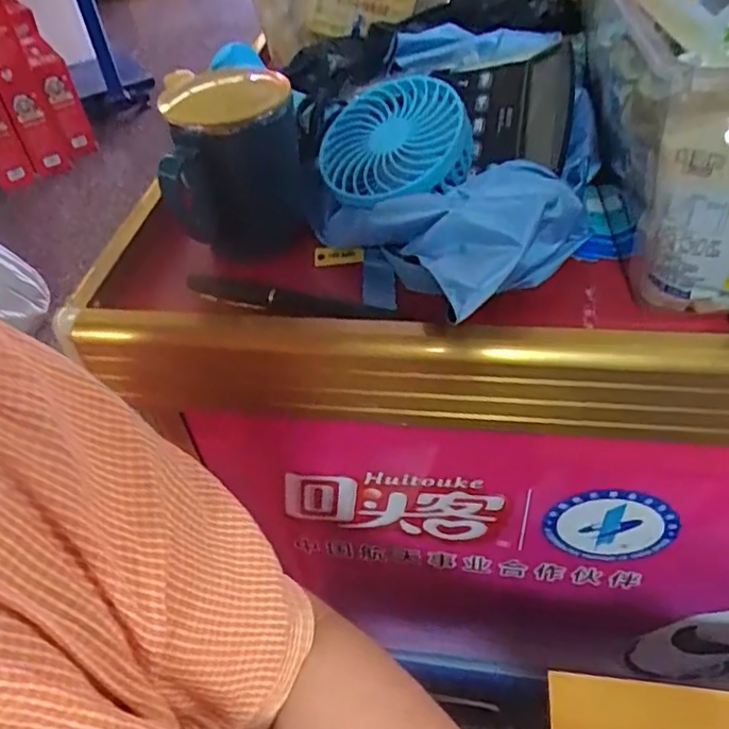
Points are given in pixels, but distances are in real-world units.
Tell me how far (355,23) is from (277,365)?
0.989 feet

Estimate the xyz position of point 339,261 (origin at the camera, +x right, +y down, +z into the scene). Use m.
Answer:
(-0.017, -0.068, 0.427)

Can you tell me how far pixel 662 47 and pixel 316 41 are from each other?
0.286 metres

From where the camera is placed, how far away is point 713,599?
502 mm

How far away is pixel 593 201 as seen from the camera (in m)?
0.453

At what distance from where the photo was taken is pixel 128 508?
0.836 feet

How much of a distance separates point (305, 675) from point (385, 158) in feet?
0.993

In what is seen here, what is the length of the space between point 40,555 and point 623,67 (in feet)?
1.325

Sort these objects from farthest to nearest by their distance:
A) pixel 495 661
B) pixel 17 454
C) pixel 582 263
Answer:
pixel 495 661, pixel 582 263, pixel 17 454

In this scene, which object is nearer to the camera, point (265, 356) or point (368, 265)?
point (265, 356)

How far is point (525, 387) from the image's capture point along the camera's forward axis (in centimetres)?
34.2

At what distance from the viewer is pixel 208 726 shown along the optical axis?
292mm

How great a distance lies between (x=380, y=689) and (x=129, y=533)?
0.143m

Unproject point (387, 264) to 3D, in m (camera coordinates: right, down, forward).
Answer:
(0.014, -0.064, 0.408)

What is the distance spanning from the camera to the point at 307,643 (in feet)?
1.054

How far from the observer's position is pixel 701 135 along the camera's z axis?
0.974 feet

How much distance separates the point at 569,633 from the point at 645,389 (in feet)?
1.100

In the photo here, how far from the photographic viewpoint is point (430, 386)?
1.159 feet

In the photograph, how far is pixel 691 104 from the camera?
0.941 ft

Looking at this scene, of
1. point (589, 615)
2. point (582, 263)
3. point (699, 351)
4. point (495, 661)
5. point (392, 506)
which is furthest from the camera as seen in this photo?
point (495, 661)

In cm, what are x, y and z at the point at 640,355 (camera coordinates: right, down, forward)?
(14.1, -0.5, 32.8)

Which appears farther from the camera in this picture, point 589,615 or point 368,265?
point 589,615

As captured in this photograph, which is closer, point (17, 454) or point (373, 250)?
point (17, 454)
